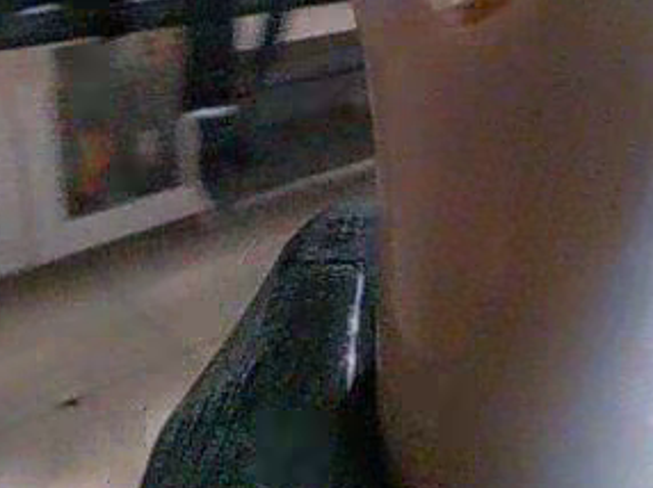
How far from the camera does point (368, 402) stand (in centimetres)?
6.4

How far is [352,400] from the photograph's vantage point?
63 millimetres

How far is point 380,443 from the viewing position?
65 millimetres

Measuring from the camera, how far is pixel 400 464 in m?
0.065

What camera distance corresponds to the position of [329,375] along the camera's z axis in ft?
0.210
